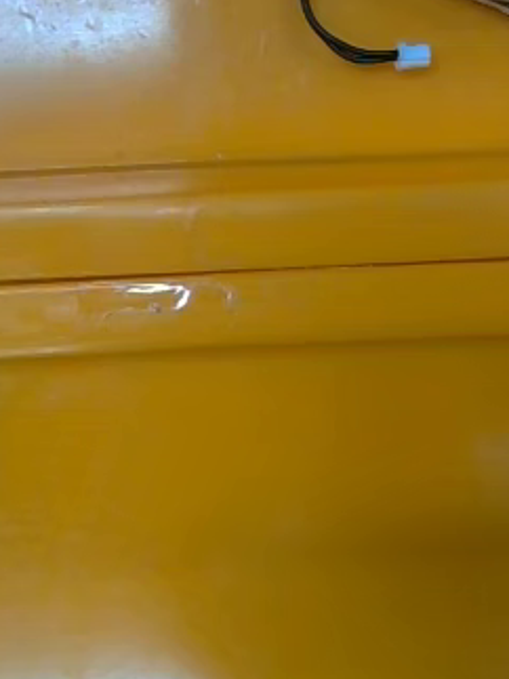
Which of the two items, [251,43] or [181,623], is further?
[181,623]

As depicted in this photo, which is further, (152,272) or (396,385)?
(396,385)

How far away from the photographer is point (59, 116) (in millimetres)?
222

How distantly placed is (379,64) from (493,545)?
0.143 meters

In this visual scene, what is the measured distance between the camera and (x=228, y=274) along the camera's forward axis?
166 millimetres

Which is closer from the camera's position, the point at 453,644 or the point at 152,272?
the point at 152,272

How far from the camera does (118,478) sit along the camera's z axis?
0.798 feet

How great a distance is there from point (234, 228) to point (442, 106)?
0.088 m

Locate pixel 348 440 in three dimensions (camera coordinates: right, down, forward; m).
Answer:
(0.027, 0.030, 0.242)

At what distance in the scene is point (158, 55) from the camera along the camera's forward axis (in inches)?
8.63

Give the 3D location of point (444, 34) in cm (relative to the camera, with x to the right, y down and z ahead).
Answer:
(4.9, -7.8, 21.9)

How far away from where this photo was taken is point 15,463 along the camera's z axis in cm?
24.2

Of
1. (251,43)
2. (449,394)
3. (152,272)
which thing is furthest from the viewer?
(449,394)

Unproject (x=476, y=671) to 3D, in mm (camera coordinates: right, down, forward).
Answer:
(72, 108, 259)

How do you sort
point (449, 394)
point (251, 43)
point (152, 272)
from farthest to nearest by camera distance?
point (449, 394), point (251, 43), point (152, 272)

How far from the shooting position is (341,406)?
239 millimetres

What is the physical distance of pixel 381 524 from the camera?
0.812 ft

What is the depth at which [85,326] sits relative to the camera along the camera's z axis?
168 mm

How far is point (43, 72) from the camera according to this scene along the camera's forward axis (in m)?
0.220

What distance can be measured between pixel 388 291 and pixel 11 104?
11.7 centimetres

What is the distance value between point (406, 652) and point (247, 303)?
0.149 metres

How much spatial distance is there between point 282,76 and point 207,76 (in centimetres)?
2.0

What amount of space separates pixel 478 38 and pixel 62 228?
0.404 feet
